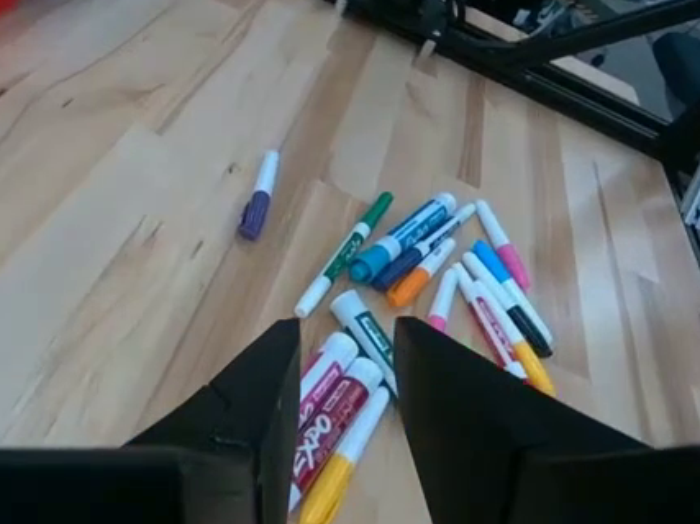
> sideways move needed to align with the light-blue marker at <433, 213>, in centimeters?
8.3 centimeters right.
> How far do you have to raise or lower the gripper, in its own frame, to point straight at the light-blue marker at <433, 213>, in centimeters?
5.0 centimeters down.
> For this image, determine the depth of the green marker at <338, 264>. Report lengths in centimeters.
33.5 centimeters.
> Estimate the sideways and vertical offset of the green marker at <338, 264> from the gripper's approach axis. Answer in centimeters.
1.1 centimeters right, then 6.6 centimeters down.
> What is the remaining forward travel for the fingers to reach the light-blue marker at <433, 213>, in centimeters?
27.5 centimeters.
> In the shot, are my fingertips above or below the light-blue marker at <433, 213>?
Below.
